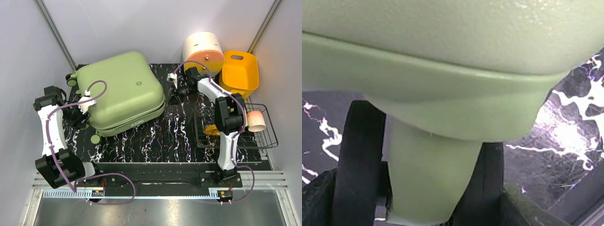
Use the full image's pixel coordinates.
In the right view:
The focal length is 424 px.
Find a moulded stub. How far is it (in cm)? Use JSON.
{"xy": [428, 151], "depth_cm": 10.4}
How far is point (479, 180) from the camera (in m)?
0.119
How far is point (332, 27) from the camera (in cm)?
7.3
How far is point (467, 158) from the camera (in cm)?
10.8
